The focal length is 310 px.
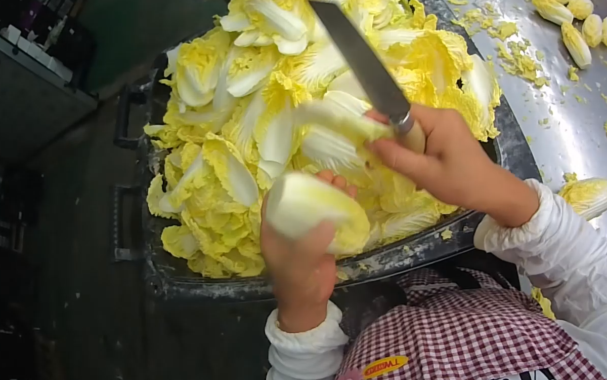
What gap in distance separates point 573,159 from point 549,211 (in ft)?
1.14

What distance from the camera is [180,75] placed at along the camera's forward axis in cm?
46.7

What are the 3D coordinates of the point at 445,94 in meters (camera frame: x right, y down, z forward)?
(0.185, -0.118, 0.359)

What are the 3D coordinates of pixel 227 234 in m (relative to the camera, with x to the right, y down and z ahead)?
(-0.114, 0.068, 0.459)

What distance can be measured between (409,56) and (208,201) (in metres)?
0.35

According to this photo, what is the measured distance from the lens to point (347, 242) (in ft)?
0.92

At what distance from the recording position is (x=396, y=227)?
0.39 m

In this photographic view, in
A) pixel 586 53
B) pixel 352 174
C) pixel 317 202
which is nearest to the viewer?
pixel 317 202

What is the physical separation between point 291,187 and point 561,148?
52.5 centimetres

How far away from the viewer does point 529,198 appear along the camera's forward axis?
0.22 metres

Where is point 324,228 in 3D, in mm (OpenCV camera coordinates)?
(17, 32, 259)

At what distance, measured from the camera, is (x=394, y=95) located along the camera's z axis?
0.20 m

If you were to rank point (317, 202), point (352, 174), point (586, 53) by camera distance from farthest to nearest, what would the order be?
point (586, 53)
point (352, 174)
point (317, 202)

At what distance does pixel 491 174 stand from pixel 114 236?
1.866ft

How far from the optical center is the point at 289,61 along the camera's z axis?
401 millimetres

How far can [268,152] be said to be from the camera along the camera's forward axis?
0.43 m

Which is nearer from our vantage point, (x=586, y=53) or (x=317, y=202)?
(x=317, y=202)

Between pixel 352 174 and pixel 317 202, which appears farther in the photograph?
pixel 352 174

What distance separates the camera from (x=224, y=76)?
436 millimetres

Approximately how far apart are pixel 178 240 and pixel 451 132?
47.3 cm

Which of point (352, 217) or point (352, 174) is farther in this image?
point (352, 174)

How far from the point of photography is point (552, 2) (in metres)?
0.42

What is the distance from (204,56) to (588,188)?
701 mm
